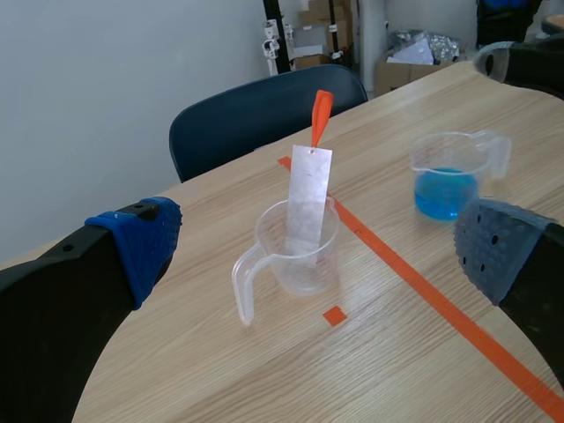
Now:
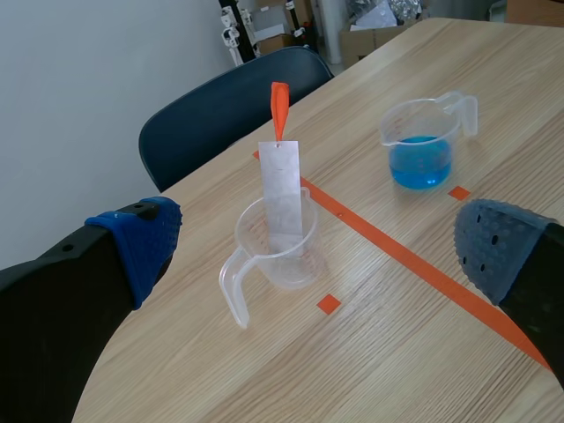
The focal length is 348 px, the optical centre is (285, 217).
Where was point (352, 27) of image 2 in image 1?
[389, 59]
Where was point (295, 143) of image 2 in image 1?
[329, 152]
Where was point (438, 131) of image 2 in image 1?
[467, 166]
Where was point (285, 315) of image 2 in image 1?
[290, 319]
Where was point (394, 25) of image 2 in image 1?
[430, 64]
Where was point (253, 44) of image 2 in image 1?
[290, 59]
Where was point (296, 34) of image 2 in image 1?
[334, 57]
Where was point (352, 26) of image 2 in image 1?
[389, 58]
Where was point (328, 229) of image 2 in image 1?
[345, 243]
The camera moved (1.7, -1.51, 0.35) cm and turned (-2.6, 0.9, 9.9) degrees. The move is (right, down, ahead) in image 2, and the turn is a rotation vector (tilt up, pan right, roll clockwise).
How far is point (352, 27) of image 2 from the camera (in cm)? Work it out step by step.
Same point in image 1: (389, 59)
Lens distortion: small
Without the rotation = (389, 59) rotated by (2.6, -0.9, -9.9) degrees = (355, 25)
Disparity in x = 355 − 352 = 3 px, too small to triangulate
Estimated depth ≈ 212.7 cm
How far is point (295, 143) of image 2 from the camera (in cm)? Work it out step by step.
Same point in image 1: (329, 152)
Lens distortion: small
Without the rotation = (329, 152) rotated by (2.6, -0.9, -9.9) degrees = (311, 129)
Disparity in x = 311 − 295 = 16 px
Pixels from centre = 311 − 285 = 26 px
Depth = (focal length × move right − pixels from centre × move ahead) ÷ disparity = (348 × 1.7 − 26 × 0.35) ÷ 16 = (591.6 − 9.1) ÷ 16 = 582.5 ÷ 16 = 36.4 cm
